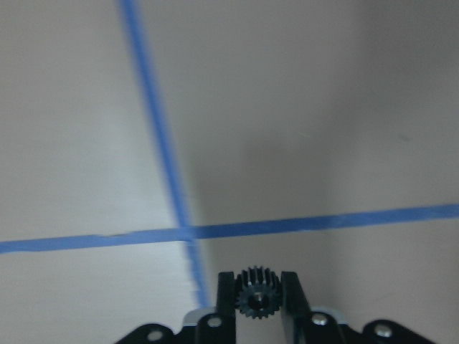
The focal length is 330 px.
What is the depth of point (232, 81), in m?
0.212
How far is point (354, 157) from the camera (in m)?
0.220
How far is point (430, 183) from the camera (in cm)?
22.1
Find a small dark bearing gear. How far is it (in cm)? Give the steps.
Location: (257, 283)
Opposite edges: (237, 292), (280, 292)
Apparent span = 280 - 237 = 43 px
Real span: about 1.8 cm
Depth = focal length * real span / apparent span = 330 * 1.8 / 43 = 13.8 cm
